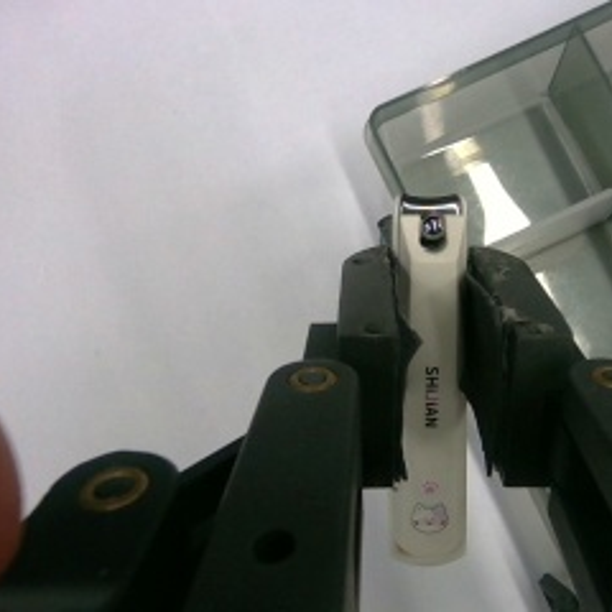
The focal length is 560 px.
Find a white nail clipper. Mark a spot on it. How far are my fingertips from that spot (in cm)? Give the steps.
Where the fingertips would meet: at (433, 338), depth ≈ 11.2 cm
White nail clipper: at (429, 220), depth ≈ 9.7 cm
Ahead = object depth − fingertip depth = 9.7 − 11.2 = -1.5 cm
Right of the fingertips ≈ -0.2 cm
Down from the fingertips ≈ -2.1 cm
Straight-line distance = √(ahead² + right² + down²) = √((-1.5)² + (-0.2)² + (-2.1)²) = 2.6 cm
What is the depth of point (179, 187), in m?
0.200
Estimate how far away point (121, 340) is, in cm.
19.4
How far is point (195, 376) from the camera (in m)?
0.190
